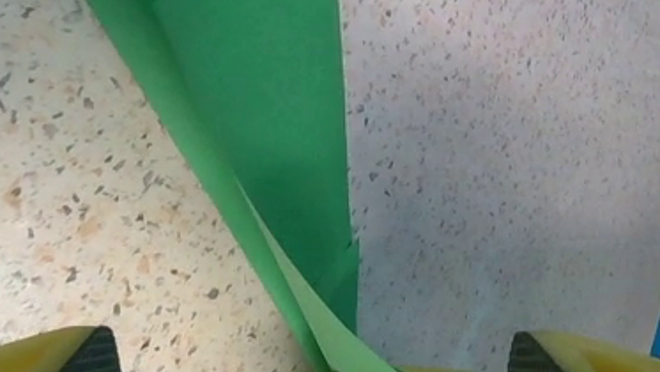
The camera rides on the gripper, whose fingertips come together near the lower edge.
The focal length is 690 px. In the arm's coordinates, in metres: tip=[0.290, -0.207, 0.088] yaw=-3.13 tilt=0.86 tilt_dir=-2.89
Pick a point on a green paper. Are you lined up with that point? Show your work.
Green paper: pixel (229, 38)
Where the gripper would land if it went straight down: (29, 199)
Gap right in the picture ~ 0.053 m
Gap up in the picture ~ 0.027 m
Picture right, in the arm's axes = (cos(yaw), sin(yaw)) = (cos(-3.13), sin(-3.13)) = (-1.000, -0.012)
Picture up, in the arm's axes = (-sin(yaw), cos(yaw)) = (0.012, -1.000)
Move = gap right * picture right + gap up * picture up = 0.053 * (-1.000, -0.012) + 0.027 * (0.012, -1.000) = (-0.053, -0.028) m
Target = tip + move = (0.290, -0.207) + (-0.053, -0.028) = (0.237, -0.235) m
Distance to move = sqrt((-0.053)**2 + (-0.028)**2) = 0.060 m
Lined up (within 0.02 m)? 0.060 >= 0.02, so no
